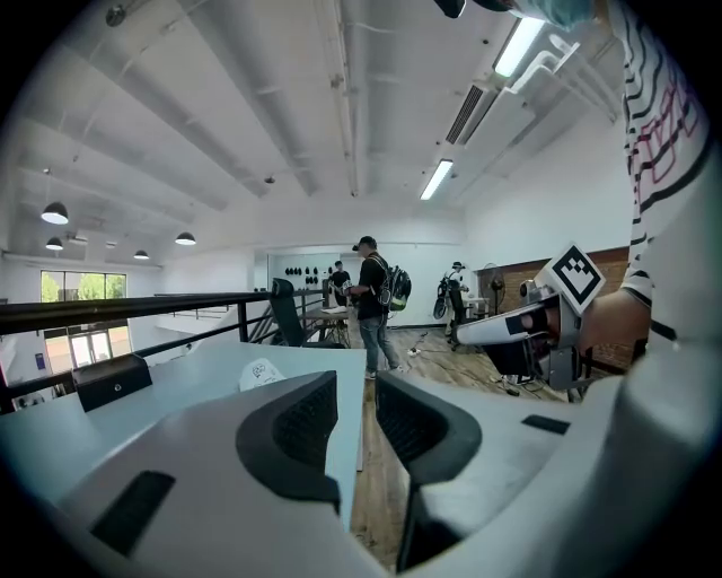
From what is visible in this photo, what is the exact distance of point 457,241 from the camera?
4258 millimetres

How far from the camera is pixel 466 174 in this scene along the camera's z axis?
2892 mm

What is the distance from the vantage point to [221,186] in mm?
3307

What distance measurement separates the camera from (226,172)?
274.8 centimetres

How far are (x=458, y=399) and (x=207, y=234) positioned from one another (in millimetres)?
6670

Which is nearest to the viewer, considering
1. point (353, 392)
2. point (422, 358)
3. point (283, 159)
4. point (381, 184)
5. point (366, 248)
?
point (353, 392)

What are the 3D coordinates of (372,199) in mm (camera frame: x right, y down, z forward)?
(332, -2426, 4306)

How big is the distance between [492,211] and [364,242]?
3454 mm

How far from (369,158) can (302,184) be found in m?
1.780

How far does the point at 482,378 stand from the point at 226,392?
2413mm

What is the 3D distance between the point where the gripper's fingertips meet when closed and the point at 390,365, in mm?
2096

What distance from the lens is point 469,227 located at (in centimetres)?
408.8

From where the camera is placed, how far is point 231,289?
4.389 metres

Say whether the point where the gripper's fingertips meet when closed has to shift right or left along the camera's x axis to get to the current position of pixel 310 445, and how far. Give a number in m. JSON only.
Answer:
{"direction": "left", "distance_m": 0.036}

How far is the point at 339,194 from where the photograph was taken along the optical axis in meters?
4.323

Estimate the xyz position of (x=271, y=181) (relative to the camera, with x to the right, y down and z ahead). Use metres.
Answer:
(-1.625, -1.965, 2.609)

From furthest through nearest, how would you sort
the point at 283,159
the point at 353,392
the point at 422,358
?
the point at 283,159 → the point at 422,358 → the point at 353,392

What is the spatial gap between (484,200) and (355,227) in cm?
335.6

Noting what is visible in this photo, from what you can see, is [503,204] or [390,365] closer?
[390,365]

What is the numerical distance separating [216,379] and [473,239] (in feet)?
17.123

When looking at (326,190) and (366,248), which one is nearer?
(366,248)

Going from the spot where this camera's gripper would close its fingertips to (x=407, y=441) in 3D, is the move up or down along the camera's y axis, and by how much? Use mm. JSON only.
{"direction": "down", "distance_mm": 32}

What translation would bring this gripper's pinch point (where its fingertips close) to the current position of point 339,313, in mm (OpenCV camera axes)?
(-280, 256, 2020)

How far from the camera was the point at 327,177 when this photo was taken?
146.53 inches

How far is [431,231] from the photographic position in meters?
4.282

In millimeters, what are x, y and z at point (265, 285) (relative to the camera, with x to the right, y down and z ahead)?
(-3168, -126, 5287)

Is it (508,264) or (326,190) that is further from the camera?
(326,190)
